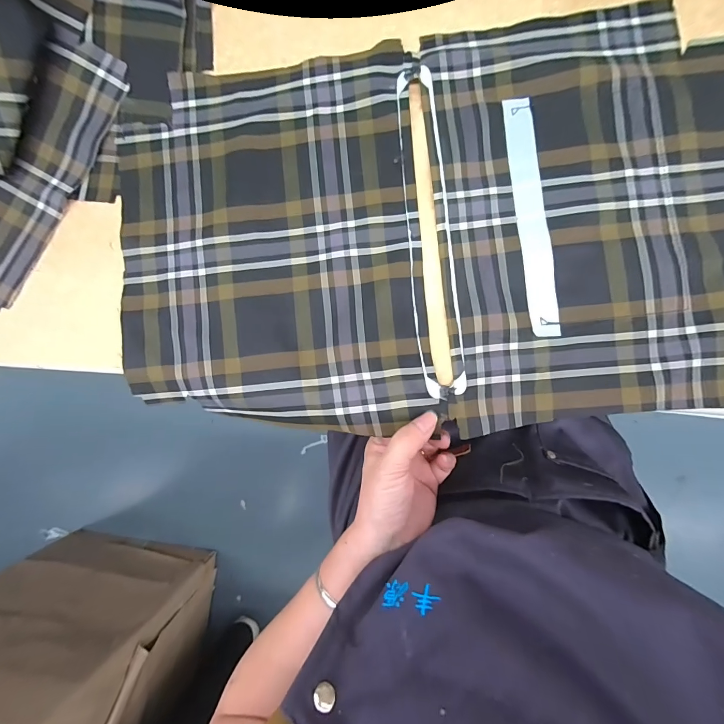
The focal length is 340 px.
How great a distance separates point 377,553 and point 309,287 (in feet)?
0.740

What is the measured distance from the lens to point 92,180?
0.332m

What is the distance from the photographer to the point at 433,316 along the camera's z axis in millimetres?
294

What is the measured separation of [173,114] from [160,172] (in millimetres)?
57

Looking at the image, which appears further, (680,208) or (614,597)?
(680,208)

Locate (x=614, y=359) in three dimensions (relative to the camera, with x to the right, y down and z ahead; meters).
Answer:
(0.210, -0.002, 0.280)

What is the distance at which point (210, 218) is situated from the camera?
318 mm

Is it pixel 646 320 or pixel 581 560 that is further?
pixel 646 320

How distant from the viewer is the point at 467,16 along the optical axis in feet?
1.020

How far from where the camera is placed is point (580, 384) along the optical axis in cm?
28.1

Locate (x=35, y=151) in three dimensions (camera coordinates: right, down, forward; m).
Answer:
(-0.316, -0.204, 0.331)

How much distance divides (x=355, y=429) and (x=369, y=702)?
169mm

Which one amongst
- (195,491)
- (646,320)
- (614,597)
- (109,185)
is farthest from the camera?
(195,491)

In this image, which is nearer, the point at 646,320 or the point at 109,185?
the point at 646,320

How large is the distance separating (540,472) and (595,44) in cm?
38.5

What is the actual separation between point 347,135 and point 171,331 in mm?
242

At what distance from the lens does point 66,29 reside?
314mm

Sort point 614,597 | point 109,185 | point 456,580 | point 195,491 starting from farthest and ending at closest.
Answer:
1. point 195,491
2. point 109,185
3. point 456,580
4. point 614,597

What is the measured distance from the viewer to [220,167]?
1.056ft

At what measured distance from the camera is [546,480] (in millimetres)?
311

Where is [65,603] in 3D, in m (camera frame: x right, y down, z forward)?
(-0.705, 0.575, 0.816)

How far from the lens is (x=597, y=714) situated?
0.147 meters

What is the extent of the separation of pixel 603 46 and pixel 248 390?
0.434 meters
